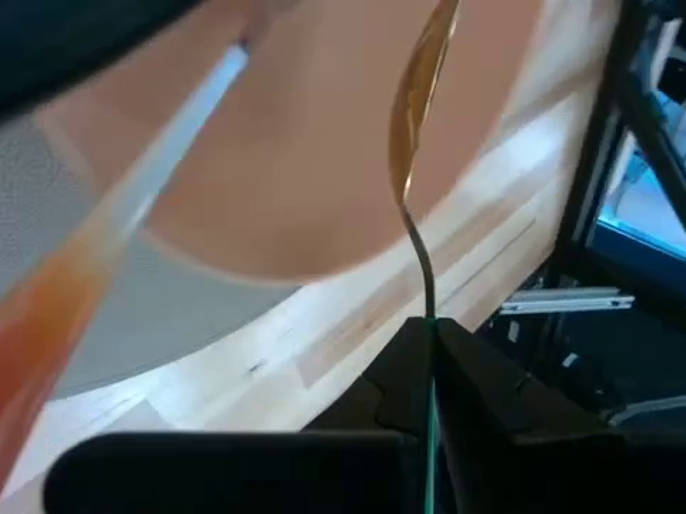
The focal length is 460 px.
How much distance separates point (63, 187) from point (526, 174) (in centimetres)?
34.5

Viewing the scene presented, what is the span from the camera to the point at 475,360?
0.08 meters

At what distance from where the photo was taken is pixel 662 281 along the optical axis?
1.574 ft

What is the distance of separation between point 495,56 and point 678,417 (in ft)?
2.27

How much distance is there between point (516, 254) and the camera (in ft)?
1.52

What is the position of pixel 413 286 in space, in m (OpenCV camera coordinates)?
(0.053, 0.022, 0.342)

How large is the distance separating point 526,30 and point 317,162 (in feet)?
0.27

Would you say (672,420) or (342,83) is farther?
(672,420)

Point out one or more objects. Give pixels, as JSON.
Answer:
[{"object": "thin metal stem", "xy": [426, 269]}, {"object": "orange-handled utensil", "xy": [30, 350]}]

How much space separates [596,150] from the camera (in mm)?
442

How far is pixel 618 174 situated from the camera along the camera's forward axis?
0.51 meters

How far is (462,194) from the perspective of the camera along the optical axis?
32.6 cm

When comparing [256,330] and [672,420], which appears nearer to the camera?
[256,330]

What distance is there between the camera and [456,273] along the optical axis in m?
0.38

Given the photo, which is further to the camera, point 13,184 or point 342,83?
point 342,83

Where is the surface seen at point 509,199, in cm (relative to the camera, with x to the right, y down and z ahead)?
(14.4, -5.0, 38.7)

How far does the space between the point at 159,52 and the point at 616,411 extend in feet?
2.32

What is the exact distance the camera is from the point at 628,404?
2.015 feet
